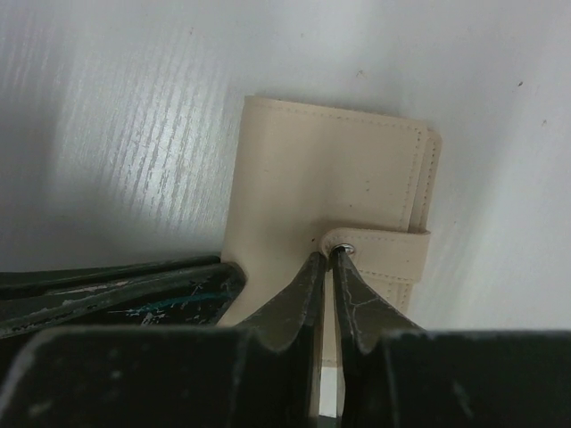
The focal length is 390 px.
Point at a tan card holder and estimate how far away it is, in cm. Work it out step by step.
Position in the image: (335, 169)
Edges: (230, 209), (428, 238)
Apparent span = sqrt((428 - 230)**2 + (238 - 209)**2) = 200 px
Actual span ~ 7.8 cm
Distance = focal length * actual span / apparent span = 390 * 7.8 / 200 = 15.2 cm
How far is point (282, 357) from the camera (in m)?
0.042
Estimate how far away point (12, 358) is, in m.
0.098
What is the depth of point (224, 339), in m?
0.033
